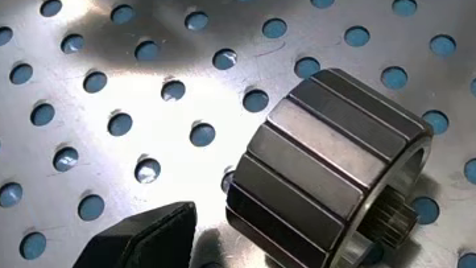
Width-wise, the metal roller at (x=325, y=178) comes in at 0.032 metres.
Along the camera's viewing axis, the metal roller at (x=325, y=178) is 0.084 metres out.
